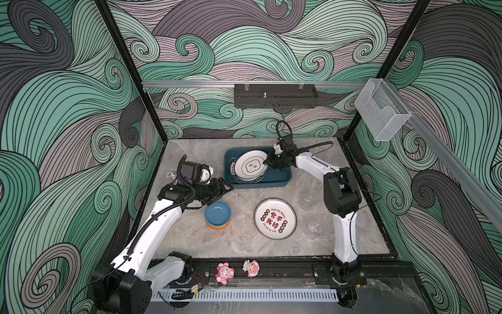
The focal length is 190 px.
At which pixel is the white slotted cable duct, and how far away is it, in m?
(258, 295), 0.710 m
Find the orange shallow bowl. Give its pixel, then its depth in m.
(217, 228), 0.826 m
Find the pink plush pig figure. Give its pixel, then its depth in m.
(224, 273), 0.720 m
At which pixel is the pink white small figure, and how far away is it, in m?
(252, 268), 0.734 m
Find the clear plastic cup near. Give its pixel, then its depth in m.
(315, 227), 0.873 m
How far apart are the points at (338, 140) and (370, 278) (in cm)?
79.2
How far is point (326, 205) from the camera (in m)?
0.613
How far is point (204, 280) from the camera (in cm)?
72.5
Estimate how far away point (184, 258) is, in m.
0.648
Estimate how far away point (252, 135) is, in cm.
129.3
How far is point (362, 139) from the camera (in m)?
1.126
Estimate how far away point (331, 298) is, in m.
0.704
